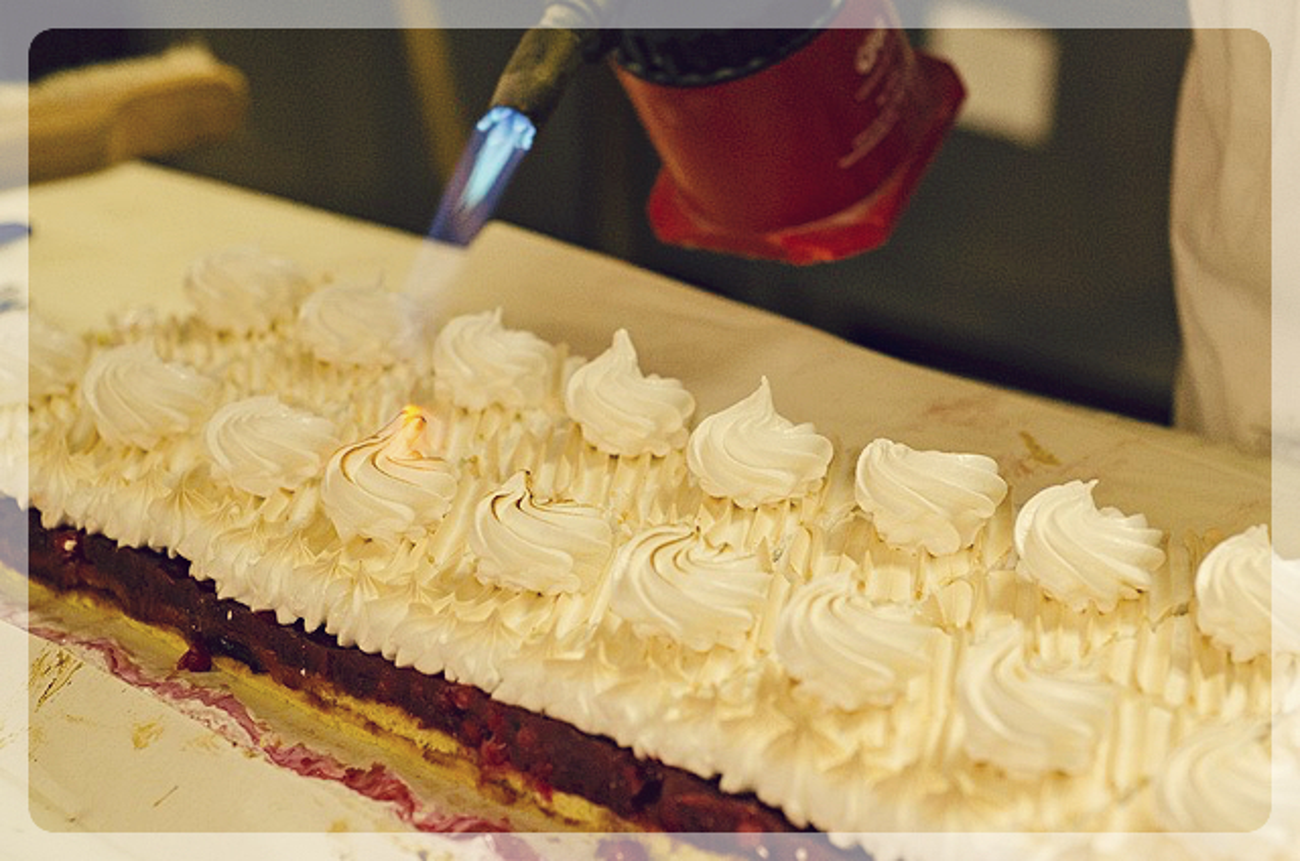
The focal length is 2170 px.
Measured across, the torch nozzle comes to two centimetres.
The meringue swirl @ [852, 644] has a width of four centimetres.
